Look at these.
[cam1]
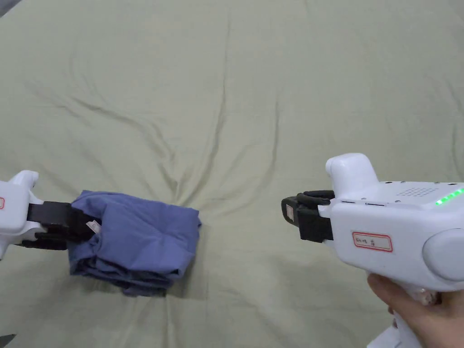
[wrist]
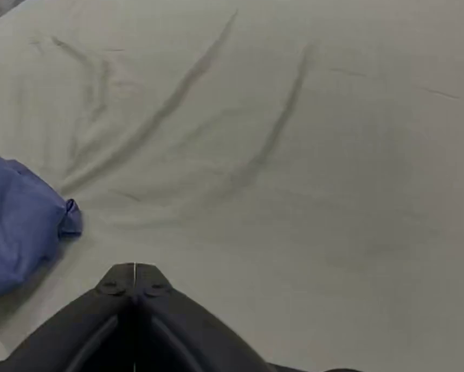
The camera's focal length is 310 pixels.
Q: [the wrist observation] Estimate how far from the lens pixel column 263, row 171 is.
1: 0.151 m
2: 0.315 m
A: 2: 0.315 m
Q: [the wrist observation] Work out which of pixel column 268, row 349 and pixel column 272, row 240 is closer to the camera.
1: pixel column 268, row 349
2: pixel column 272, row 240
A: 1: pixel column 268, row 349
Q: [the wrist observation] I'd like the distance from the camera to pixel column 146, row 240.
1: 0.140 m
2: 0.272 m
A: 2: 0.272 m
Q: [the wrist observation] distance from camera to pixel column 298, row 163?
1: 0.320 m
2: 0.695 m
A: 1: 0.320 m
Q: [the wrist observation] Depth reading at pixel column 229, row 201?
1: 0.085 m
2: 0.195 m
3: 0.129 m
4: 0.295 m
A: 4: 0.295 m
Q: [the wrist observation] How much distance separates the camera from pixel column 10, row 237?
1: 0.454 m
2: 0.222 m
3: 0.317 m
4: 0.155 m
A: 2: 0.222 m
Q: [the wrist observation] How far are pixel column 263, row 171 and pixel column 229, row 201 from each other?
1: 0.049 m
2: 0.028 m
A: 1: 0.049 m
